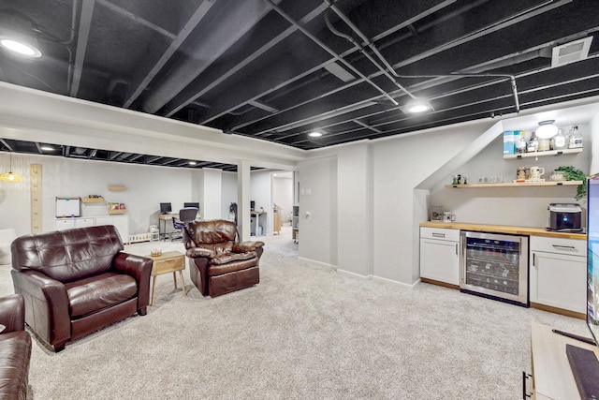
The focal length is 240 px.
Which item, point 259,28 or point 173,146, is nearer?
point 259,28

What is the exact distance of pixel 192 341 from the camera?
7.70 ft

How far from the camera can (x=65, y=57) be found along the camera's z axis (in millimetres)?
1980

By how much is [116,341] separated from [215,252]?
1765mm

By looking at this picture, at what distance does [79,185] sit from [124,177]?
107cm

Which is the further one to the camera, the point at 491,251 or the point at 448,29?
the point at 491,251

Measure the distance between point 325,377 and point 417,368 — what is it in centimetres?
78

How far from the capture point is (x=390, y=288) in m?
3.75

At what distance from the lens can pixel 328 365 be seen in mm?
2020

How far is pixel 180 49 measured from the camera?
1.86 meters

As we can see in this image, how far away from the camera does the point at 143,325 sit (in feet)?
8.64

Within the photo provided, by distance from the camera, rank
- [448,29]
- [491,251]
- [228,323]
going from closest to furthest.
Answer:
[448,29] → [228,323] → [491,251]

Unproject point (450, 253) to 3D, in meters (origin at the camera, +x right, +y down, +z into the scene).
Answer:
(2.26, 0.80, 3.64)

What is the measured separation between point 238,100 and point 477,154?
12.2ft

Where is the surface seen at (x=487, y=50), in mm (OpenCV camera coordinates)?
(1318, -1052, 1706)

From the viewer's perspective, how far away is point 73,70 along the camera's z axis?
207cm

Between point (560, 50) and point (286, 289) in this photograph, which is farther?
point (286, 289)

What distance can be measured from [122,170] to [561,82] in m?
9.24

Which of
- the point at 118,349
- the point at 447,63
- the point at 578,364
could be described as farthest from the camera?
the point at 118,349

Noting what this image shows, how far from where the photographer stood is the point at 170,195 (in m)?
8.33

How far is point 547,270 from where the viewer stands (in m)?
2.94

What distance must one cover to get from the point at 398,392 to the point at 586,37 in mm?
2615

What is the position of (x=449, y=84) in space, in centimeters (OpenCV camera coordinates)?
(137, -105, 222)
